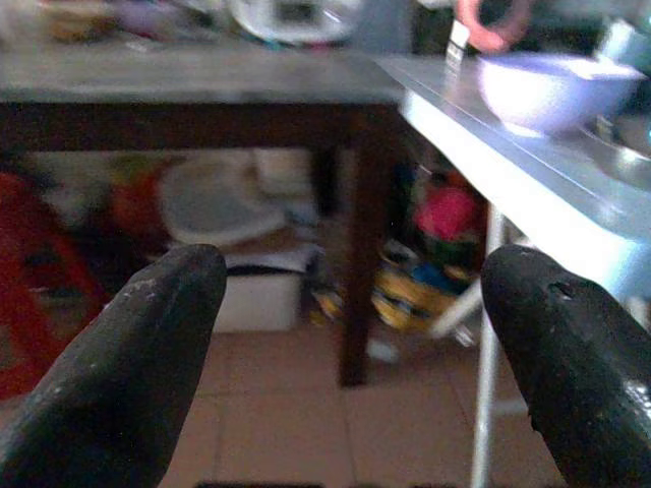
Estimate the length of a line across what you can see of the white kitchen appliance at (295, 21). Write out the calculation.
Real size ≈ 24.4 cm
Endpoints: (238, 21), (358, 21)
Size in the image = 358 − 238 = 120 px
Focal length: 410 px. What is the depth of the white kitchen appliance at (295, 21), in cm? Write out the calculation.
Distance from the camera = focal length × real size / size in the image = 410 × 24.4 / 120 = 83.4 cm
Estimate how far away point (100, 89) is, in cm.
53.4
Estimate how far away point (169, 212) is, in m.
1.035
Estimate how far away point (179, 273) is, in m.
0.077
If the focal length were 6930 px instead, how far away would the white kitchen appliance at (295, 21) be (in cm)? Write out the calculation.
Distance from the camera = focal length × real size / size in the image = 6930 × 24.4 / 120 = 1409.1 cm
